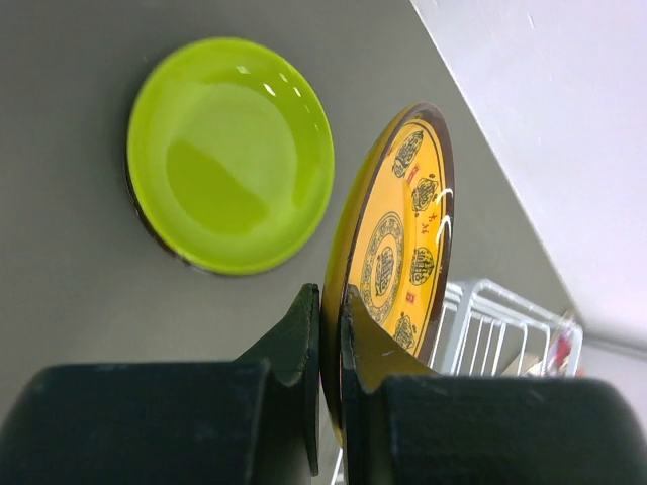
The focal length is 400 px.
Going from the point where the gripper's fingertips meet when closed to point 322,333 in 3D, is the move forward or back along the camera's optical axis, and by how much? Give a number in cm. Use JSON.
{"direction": "back", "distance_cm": 4.9}

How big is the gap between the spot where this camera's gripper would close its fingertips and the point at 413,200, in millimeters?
78

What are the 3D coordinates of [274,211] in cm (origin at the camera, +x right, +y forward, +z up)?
(-4.0, 29.3, 2.3)

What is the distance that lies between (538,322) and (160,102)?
26.96 inches

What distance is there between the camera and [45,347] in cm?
22.7

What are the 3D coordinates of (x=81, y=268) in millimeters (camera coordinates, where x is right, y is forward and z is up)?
(-148, 234, -15)

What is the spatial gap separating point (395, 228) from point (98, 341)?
196mm

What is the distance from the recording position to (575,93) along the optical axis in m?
0.407

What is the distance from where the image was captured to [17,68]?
20.6 cm

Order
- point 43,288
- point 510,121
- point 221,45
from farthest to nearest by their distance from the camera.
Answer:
point 510,121
point 221,45
point 43,288

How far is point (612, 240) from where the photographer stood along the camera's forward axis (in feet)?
1.931

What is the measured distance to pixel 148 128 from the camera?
226 mm

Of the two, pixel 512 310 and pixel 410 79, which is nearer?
pixel 410 79

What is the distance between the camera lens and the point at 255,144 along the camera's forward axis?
0.916 ft

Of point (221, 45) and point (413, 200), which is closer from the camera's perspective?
point (413, 200)

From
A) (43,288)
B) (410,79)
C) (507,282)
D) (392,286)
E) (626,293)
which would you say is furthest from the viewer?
(626,293)

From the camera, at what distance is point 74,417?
0.032 metres

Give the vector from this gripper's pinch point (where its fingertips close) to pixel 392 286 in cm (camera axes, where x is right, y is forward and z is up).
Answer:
(3.1, 5.1, -0.3)

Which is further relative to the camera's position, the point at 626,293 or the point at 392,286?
the point at 626,293

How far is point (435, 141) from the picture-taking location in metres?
0.189

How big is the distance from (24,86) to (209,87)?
3.83 inches

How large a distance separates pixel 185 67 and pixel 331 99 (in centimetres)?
14.2

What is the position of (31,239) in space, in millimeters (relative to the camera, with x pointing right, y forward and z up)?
(-165, 217, 2)

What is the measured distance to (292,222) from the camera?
0.987 ft

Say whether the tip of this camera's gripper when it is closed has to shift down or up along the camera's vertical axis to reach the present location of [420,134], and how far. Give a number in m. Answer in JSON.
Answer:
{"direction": "up", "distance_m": 0.068}

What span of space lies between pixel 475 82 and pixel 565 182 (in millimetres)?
196

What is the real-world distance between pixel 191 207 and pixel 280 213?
0.068 m
